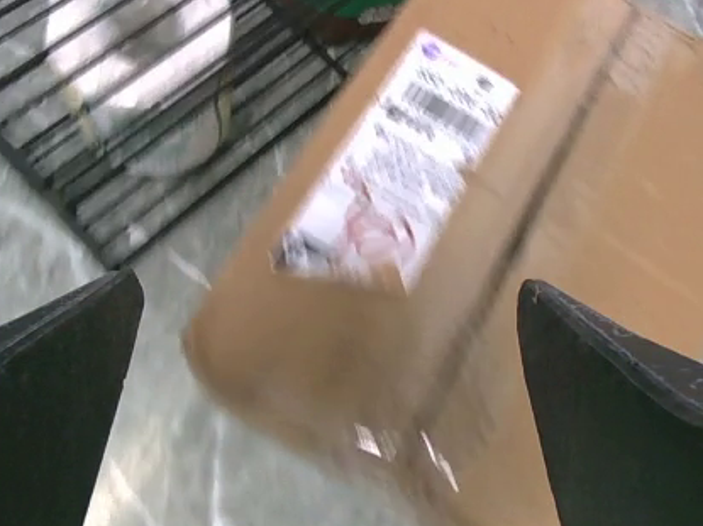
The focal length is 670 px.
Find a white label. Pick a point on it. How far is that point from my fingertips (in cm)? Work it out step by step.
Where the fingertips would meet: pixel (325, 292), depth: about 14.9 cm
White label: pixel (375, 213), depth: about 26.4 cm
Forward = object depth - fingertip depth = 26.4 - 14.9 = 11.5 cm
Right of the fingertips: about 1.5 cm
Down from the fingertips: about -1.8 cm
Straight-line distance = sqrt(forward^2 + right^2 + down^2) = sqrt(11.5^2 + 1.5^2 + (-1.8)^2) = 11.7 cm
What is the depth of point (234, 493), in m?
0.395
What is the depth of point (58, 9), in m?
0.345
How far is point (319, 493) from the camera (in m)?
0.404
